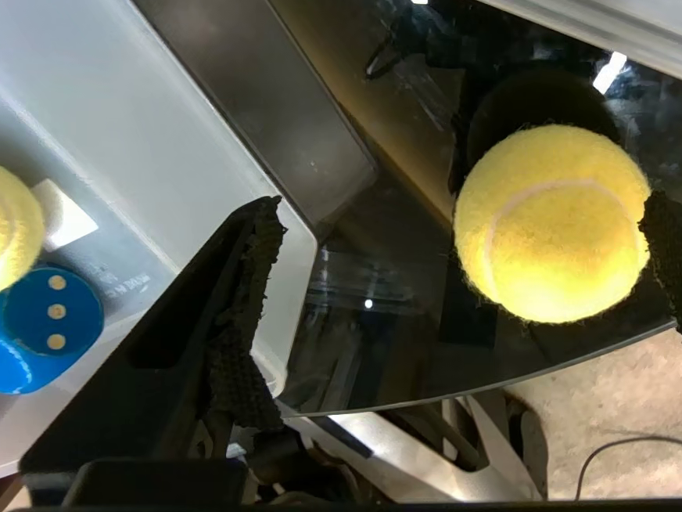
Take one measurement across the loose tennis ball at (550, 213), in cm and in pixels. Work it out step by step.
Physical size ≈ 6.3 cm
Opposite edges: (548, 323), (553, 124)
Apparent size = √((553 - 548)² + (323 - 124)²) = 199 px
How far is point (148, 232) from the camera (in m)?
0.167
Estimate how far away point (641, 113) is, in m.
0.179
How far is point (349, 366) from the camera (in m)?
0.277
